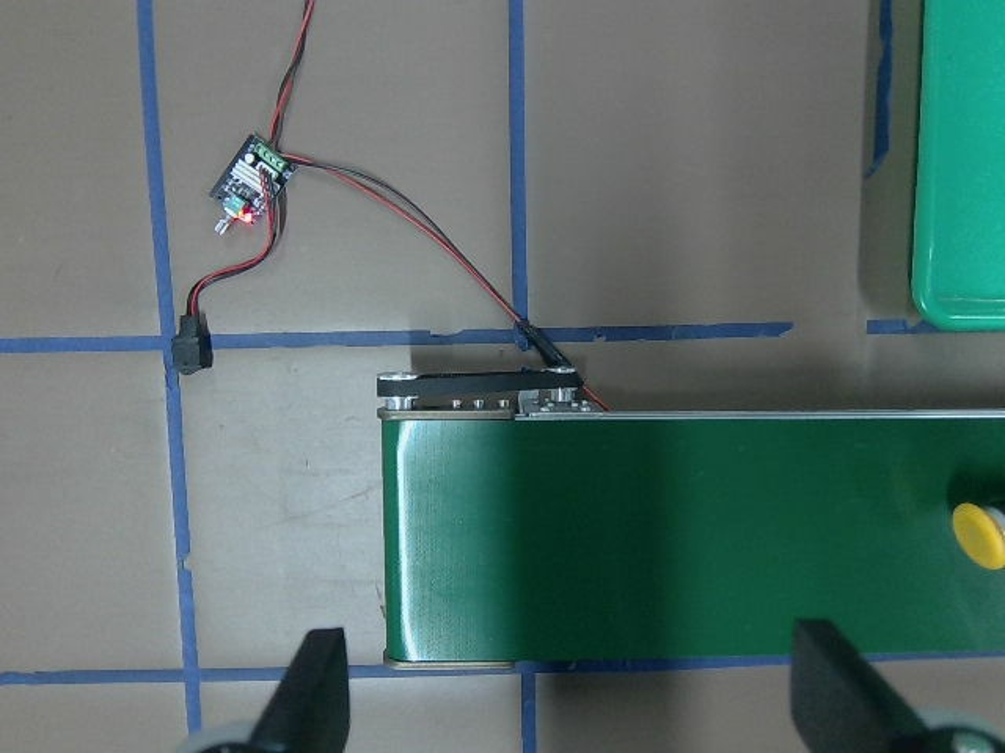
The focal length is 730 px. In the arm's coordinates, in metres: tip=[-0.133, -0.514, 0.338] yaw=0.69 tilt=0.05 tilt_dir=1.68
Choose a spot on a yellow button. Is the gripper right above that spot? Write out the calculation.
Yellow button: pixel (979, 532)
Where the gripper would land: (518, 444)
Offset right in the image ≈ 0.262 m
Offset up in the image ≈ -0.054 m
Image right, in the arm's axes = (cos(yaw), sin(yaw)) = (cos(0.69), sin(0.69)) = (0.771, 0.637)
Image up, in the arm's axes = (-sin(yaw), cos(yaw)) = (-0.637, 0.771)
Move = offset right × image right + offset up × image up = 0.262 × (0.771, 0.637) + (-0.054) × (-0.637, 0.771) = (0.236, 0.125) m
New position = tip + move = (-0.133, -0.514) + (0.236, 0.125) = (0.103, -0.389) m
Length of the move = √(0.236² + 0.125²) = 0.267 m
Lined up (within 0.02 m)? 0.267 ≥ 0.02, so no
